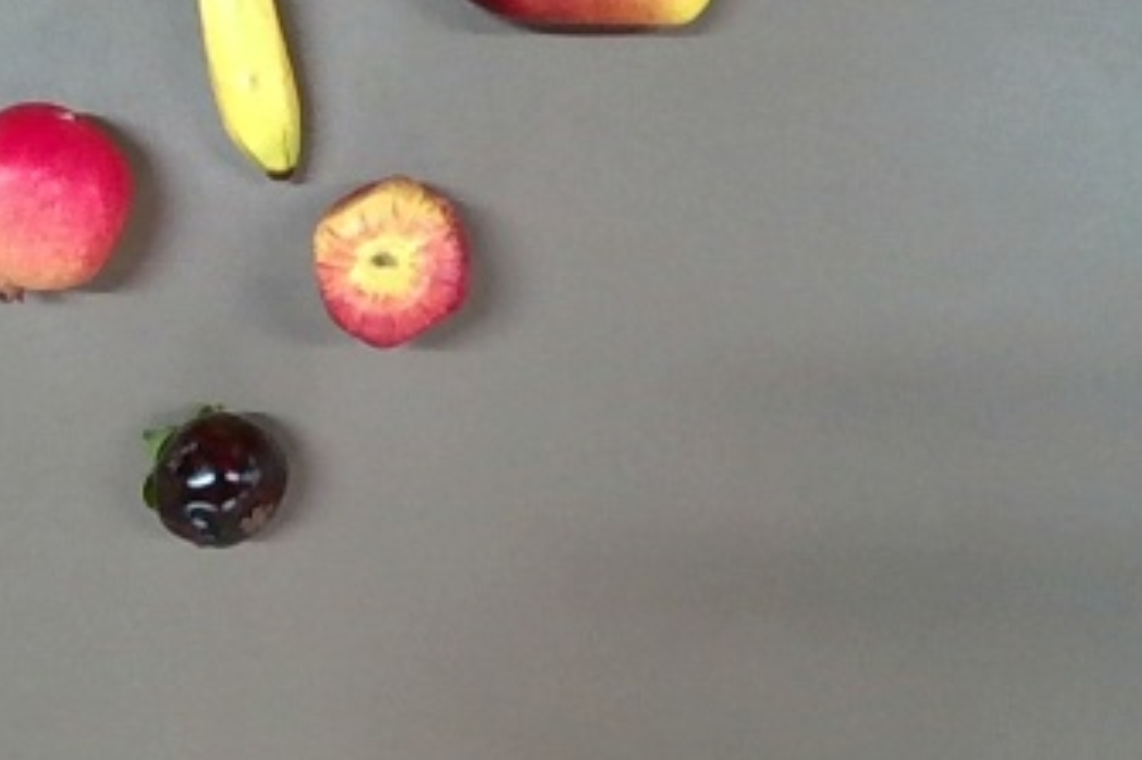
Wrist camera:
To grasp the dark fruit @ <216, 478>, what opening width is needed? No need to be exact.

6 cm

